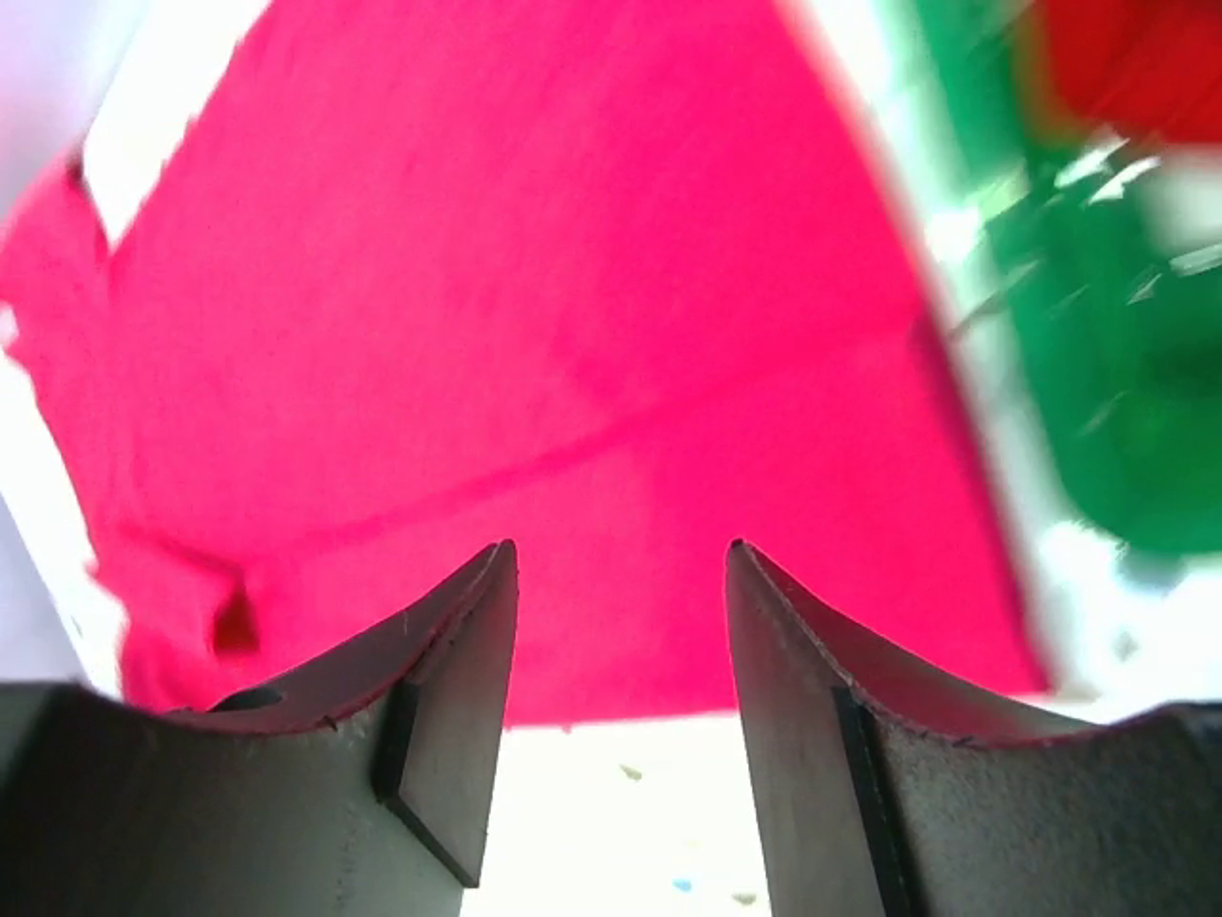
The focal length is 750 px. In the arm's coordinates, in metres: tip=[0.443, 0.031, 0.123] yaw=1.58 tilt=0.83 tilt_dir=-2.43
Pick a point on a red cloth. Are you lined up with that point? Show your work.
Red cloth: at (545, 276)
Going straight down, the gripper lands at: (824, 447)
Offset right in the picture ≈ -0.110 m
Offset up in the picture ≈ 0.051 m
Picture right, in the arm's axes = (cos(yaw), sin(yaw)) = (cos(1.58), sin(1.58)) = (-0.009, 1.000)
Picture up, in the arm's axes = (-sin(yaw), cos(yaw)) = (-1.000, -0.009)
Move = offset right * picture right + offset up * picture up = -0.110 * (-0.009, 1.000) + 0.051 * (-1.000, -0.009) = (-0.050, -0.110) m
Target = tip + move = (0.443, 0.031) + (-0.050, -0.110) = (0.393, -0.079) m
Distance to move = sqrt((-0.050)^2 + (-0.110)^2) = 0.121 m
Lined up (within 0.02 m)? 0.121 >= 0.02, so no
